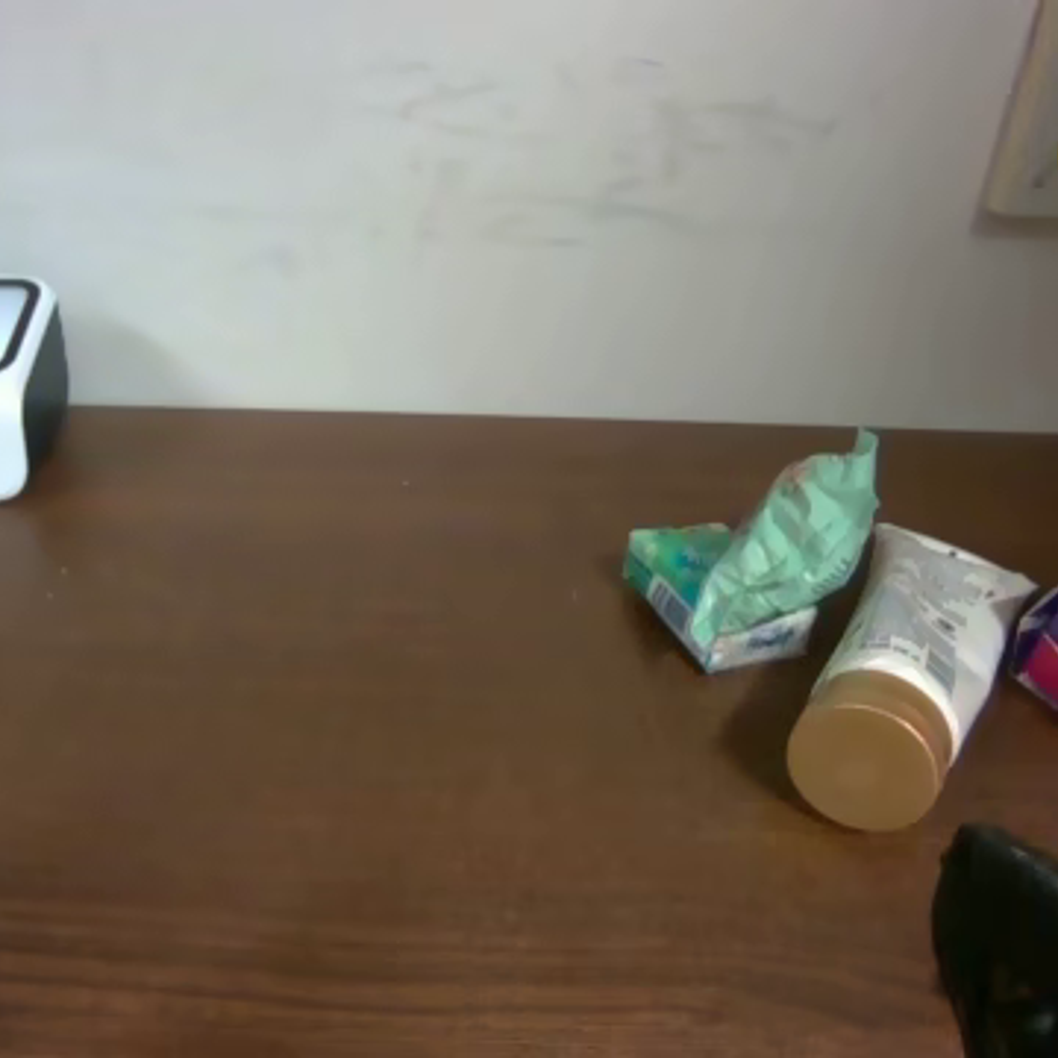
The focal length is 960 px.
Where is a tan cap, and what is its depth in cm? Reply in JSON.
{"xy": [868, 747], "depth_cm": 31.2}
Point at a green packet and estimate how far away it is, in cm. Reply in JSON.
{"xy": [730, 583], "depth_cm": 37.6}
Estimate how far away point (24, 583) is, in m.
0.445
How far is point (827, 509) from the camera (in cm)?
35.2
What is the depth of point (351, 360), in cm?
61.7
